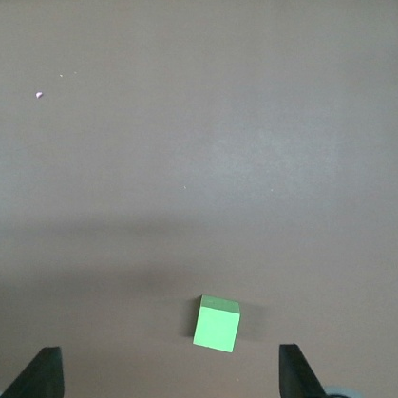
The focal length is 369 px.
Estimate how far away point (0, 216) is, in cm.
58.9
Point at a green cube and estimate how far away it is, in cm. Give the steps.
Position in the image: (217, 325)
Edges: (212, 348), (222, 298)
Size in the image = √((222 − 212)² + (348 − 298)²) = 51 px
Physical size ≈ 7.5 cm
Depth = focal length × physical size / size in the image = 369 × 7.5 / 51 = 54.3 cm
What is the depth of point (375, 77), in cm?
56.3
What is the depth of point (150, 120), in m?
0.574
